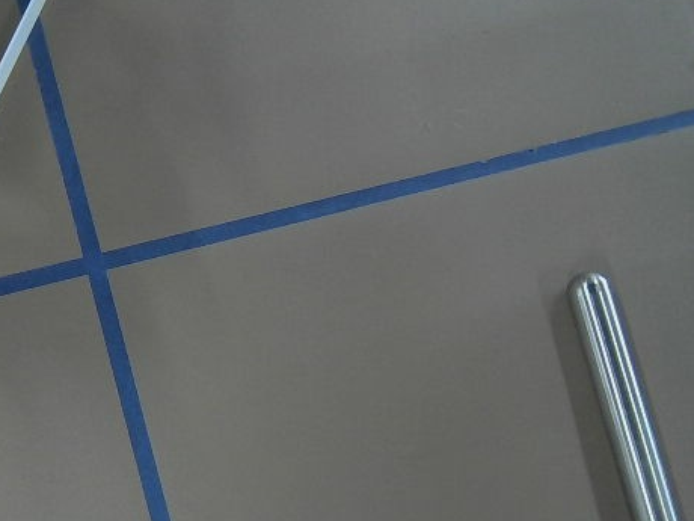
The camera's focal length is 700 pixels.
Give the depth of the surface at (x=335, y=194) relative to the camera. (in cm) 41 centimeters.
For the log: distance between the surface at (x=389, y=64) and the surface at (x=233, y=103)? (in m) 0.10 meters.
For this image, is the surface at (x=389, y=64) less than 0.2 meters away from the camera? No.
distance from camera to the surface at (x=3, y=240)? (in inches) 15 inches.
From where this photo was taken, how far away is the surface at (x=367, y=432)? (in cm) 40 centimeters.
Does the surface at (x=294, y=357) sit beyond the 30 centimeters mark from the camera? Yes.
